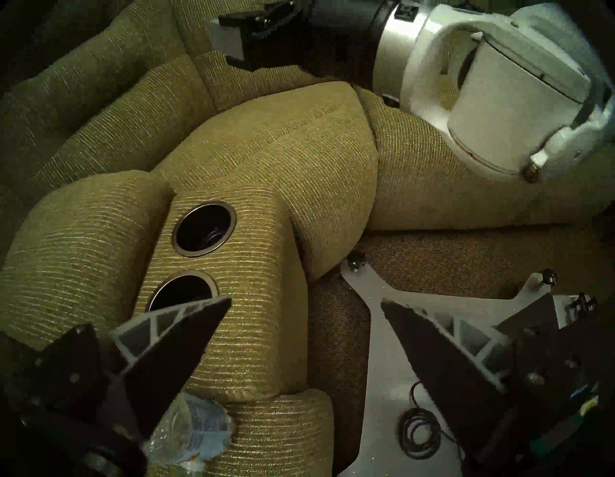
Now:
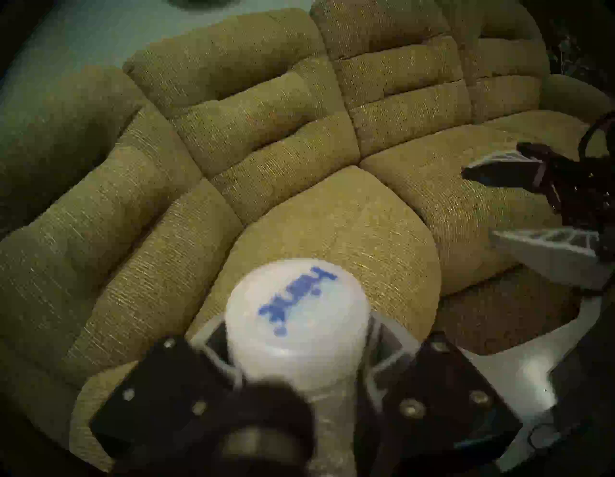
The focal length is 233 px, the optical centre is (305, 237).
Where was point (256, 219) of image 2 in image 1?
[229, 107]
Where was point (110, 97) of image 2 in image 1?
out of view
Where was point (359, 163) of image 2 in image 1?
[350, 79]
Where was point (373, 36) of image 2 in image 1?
out of view
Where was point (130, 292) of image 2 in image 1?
[94, 137]
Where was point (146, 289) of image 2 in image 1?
[108, 137]
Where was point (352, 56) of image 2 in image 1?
out of view
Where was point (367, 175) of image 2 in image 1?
[349, 90]
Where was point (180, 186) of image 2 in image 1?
[159, 57]
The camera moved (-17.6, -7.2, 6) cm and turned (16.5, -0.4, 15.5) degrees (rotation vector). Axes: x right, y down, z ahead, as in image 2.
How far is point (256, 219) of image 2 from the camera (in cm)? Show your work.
In image 1: (229, 107)
Lens distortion: too large to triangulate
Estimated depth ≈ 82.8 cm
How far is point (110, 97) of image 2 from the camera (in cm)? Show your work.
In image 1: out of view, so can't triangulate
Estimated depth ≈ 48.4 cm
